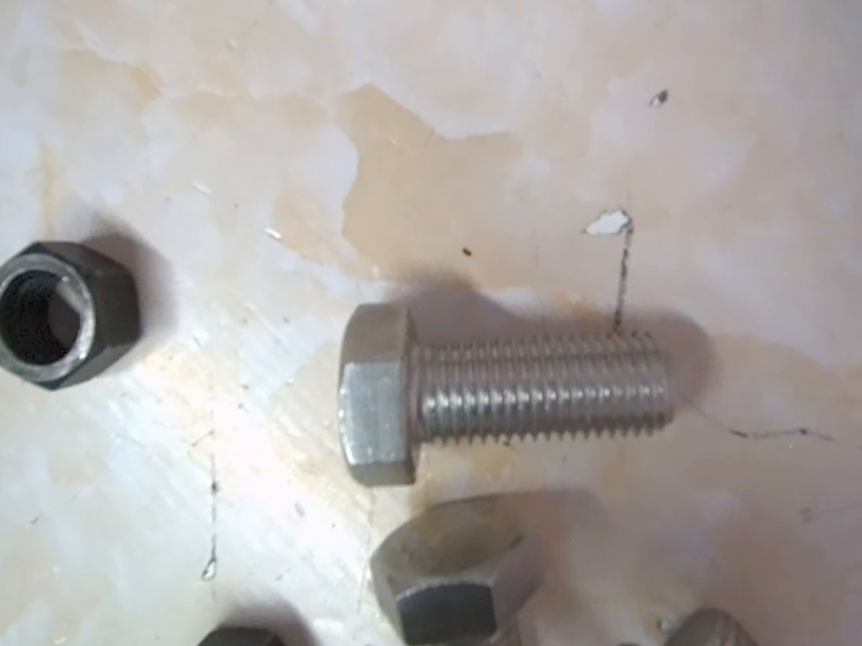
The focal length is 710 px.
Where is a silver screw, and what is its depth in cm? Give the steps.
Location: (520, 388)
Endpoints: (339, 396), (668, 380)
Span in the image = sqrt((668 - 339)**2 + (396 - 380)**2) = 329 px
True span ~ 4.9 cm
Depth = focal length * true span / span in the image = 710 * 4.9 / 329 = 10.6 cm
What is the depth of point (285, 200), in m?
0.124
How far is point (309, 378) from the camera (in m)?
0.125
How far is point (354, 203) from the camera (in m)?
0.123
